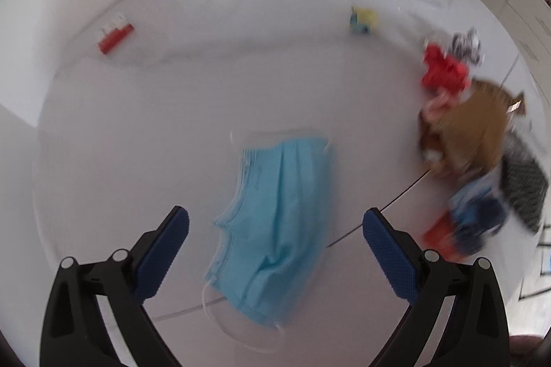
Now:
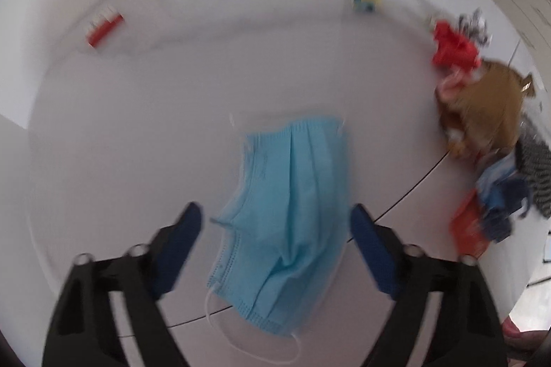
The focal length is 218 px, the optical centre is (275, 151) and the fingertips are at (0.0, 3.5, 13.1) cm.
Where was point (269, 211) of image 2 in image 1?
[259, 218]
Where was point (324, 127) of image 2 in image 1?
[312, 147]
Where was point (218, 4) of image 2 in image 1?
[225, 18]
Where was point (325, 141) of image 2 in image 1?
[311, 159]
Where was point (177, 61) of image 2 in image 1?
[184, 77]
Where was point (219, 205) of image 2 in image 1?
[218, 211]
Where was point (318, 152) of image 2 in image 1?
[305, 169]
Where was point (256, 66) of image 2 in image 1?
[256, 86]
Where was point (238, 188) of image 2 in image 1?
[235, 197]
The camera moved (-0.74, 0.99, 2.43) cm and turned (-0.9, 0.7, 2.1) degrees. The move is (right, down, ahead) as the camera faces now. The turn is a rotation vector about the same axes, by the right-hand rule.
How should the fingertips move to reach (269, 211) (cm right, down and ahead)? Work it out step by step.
In image 1: (259, 218)
Lens distortion: small
With the camera's turn undone = (259, 218) rotated by (0.9, -0.7, -2.1) degrees = (259, 215)
Disparity in x = 259 - 269 = -10 px
Pixels from centre = 259 - 275 = -16 px
Depth = (focal length * move right - pixels from centre * move ahead) / disparity = (218 * (-0.74) - (-16) * 2.43) / (-10) = (-161.32 - (-38.88)) / (-10) = -122.44 / (-10) = 12.2 cm
Right of the camera = (x - centre x) * depth / focal length = (269 - 275) * 12.2 / 218 = -0.3 cm
Down from the camera = (y - centre y) * depth / focal length = (211 - 151) * 12.2 / 218 = 3.4 cm
From the fingertips = (right, down, depth) - fingertips = (-0.3, 3.4, 12.2) - (0.0, 3.5, 13.1) = (-0.3, -0.1, -0.9) cm
Between the fingers? yes
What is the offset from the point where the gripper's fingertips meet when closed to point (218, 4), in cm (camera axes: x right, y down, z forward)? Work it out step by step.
In image 1: (225, 18)
Lens distortion: too large to triangulate
Depth by eye ≈ 23.2 cm
Right of the camera ≈ -7.5 cm
Down from the camera ≈ -19.6 cm
From the fingertips = (right, down, depth) - fingertips = (-7.5, -19.6, 23.2) - (0.0, 3.5, 13.1) = (-7.5, -23.1, 10.1) cm
Between the fingers? no
